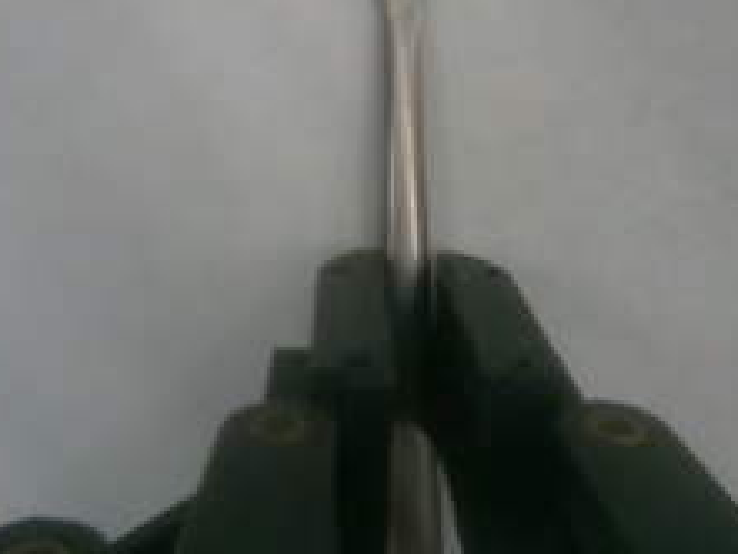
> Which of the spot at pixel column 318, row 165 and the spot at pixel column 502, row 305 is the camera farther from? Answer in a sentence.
Of the spot at pixel column 318, row 165 and the spot at pixel column 502, row 305, the one sitting further away is the spot at pixel column 318, row 165.
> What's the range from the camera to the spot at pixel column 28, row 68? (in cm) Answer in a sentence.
The range from the camera to the spot at pixel column 28, row 68 is 10.3cm.
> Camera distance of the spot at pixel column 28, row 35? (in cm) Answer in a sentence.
In camera coordinates, the spot at pixel column 28, row 35 has a depth of 10.3cm.
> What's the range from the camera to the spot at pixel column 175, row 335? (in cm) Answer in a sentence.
As far as I can tell, the spot at pixel column 175, row 335 is 11.1cm from the camera.
